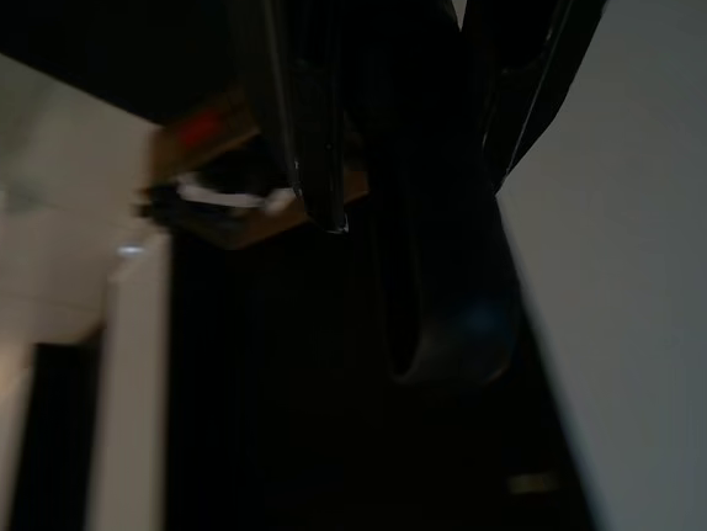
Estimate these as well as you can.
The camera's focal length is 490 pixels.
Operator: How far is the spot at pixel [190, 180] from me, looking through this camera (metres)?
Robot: Approximately 0.860 m.
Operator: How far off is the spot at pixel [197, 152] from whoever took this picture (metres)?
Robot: Approximately 0.858 m.
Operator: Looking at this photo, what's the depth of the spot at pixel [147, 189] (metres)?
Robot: Approximately 0.887 m.
